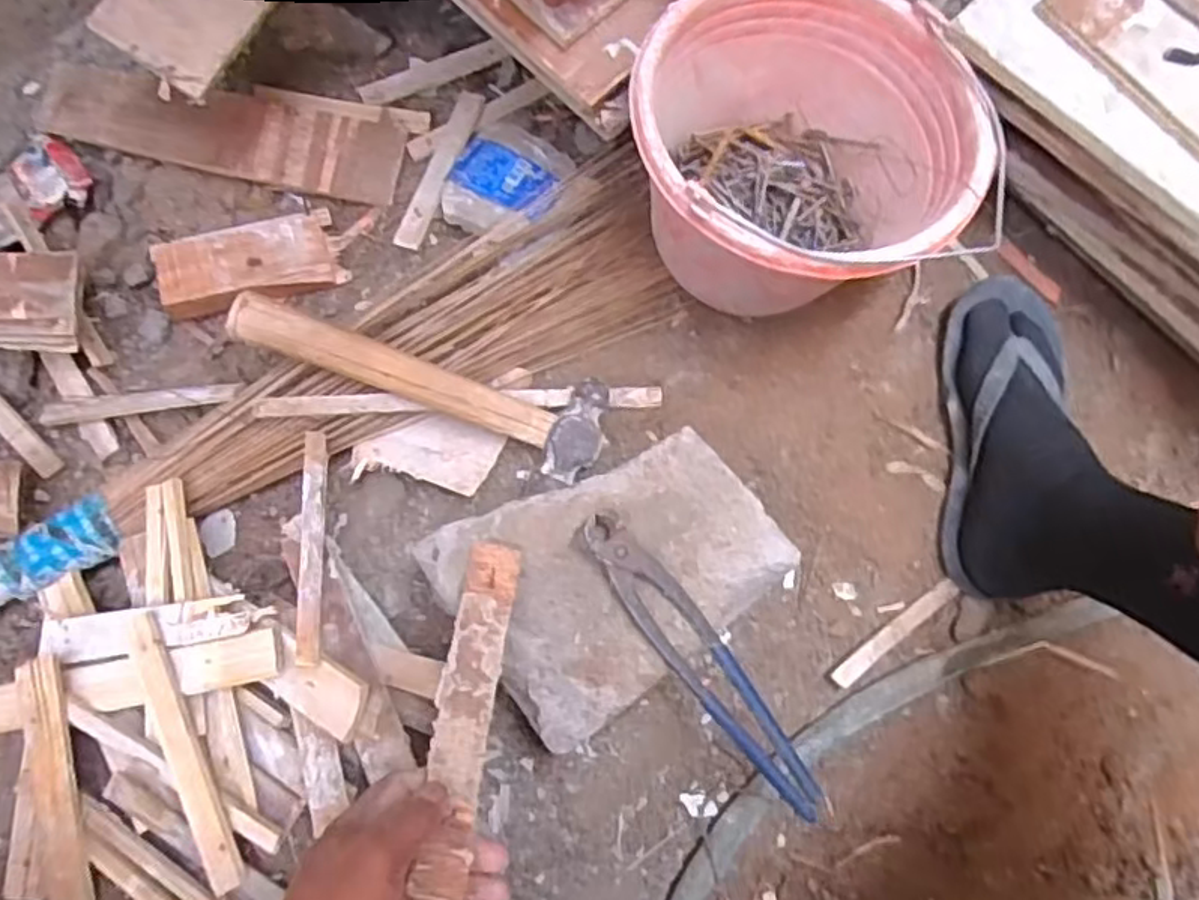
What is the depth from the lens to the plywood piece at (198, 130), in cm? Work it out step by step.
Edges: (43, 102), (402, 167)
Physical size parallel to the image plane ≈ 33.0 cm
Size in the image = sqrt((402 - 43)^2 + (167 - 102)^2) = 365 px
Focal length ≈ 840 px
Distance = focal length * physical size / size in the image = 840 * 33.0 / 365 = 75.9 cm
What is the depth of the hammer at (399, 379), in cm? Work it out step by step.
Edges: (227, 321), (596, 458)
Physical size parallel to the image plane ≈ 29.8 cm
Size in the image = sqrt((596 - 227)^2 + (458 - 321)^2) = 394 px
Distance = focal length * physical size / size in the image = 840 * 29.8 / 394 = 63.5 cm
